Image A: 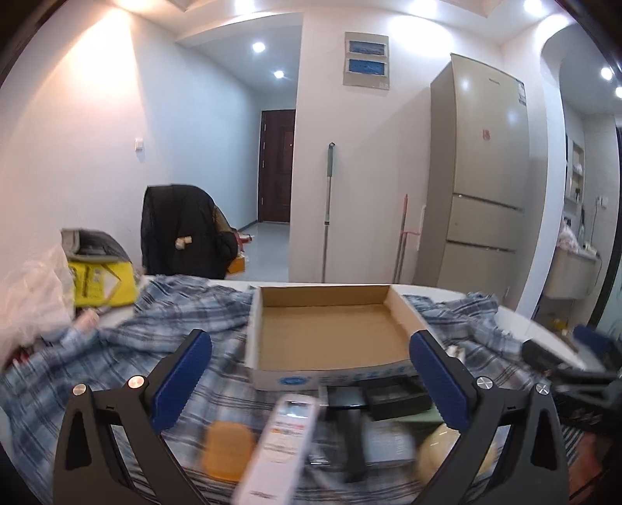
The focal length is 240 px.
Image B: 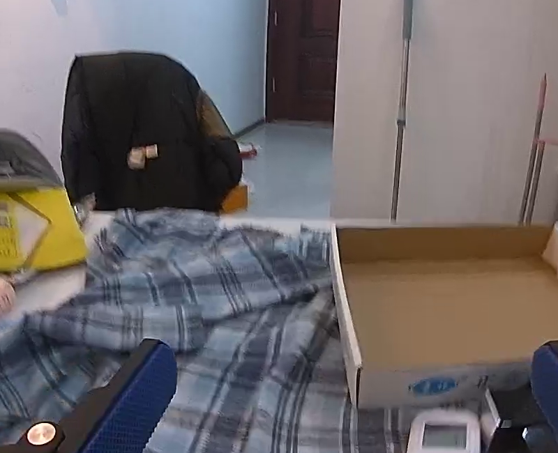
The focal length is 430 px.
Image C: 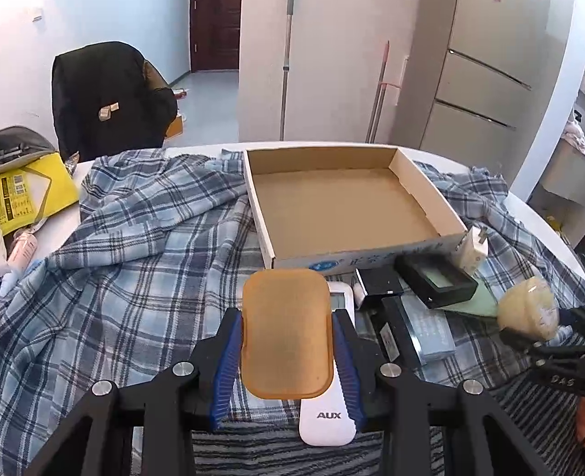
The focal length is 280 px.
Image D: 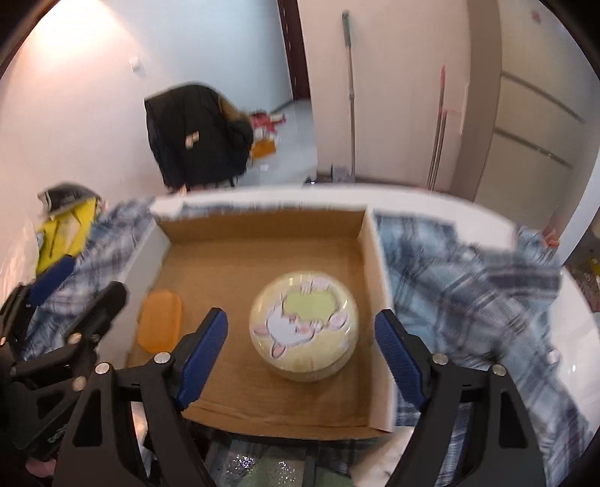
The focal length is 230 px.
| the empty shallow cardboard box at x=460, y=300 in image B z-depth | 34.3 centimeters |
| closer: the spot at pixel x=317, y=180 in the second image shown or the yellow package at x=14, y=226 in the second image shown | The yellow package at x=14, y=226 in the second image shown |
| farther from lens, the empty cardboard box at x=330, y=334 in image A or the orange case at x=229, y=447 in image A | The empty cardboard box |
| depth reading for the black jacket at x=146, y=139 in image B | 136.0 centimeters |
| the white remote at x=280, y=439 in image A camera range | 16.9 centimeters |
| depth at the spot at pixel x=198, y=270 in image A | 132.1 centimeters |
